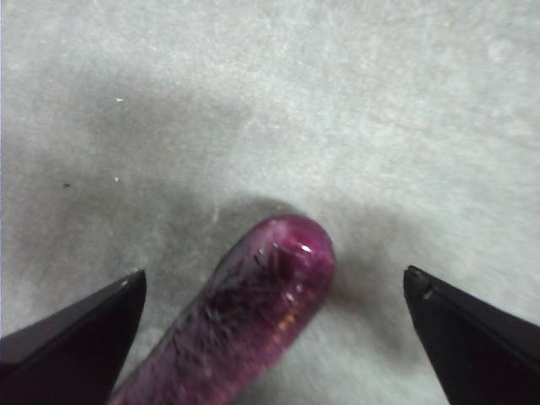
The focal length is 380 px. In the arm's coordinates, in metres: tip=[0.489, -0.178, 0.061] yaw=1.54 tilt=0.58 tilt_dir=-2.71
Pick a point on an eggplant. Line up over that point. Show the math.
Eggplant: at (253, 329)
Going straight down, the gripper lands at: (286, 278)
Error right in the picture: about -0.014 m
Error up in the picture: about -0.018 m
Picture right, in the arm's axes = (cos(yaw), sin(yaw)) = (cos(1.54), sin(1.54)) = (0.031, 1.000)
Picture up, in the arm's axes = (-sin(yaw), cos(yaw)) = (-1.000, 0.031)
Move = error right * picture right + error up * picture up = -0.014 * (0.031, 1.000) + (-0.018) * (-1.000, 0.031) = (0.018, -0.015) m
New position = tip + move = (0.489, -0.178) + (0.018, -0.015) = (0.507, -0.193) m
Length of the move = sqrt(0.018^2 + (-0.015)^2) = 0.023 m
Already lined up (within 0.02 m)? 0.023 >= 0.02, so no
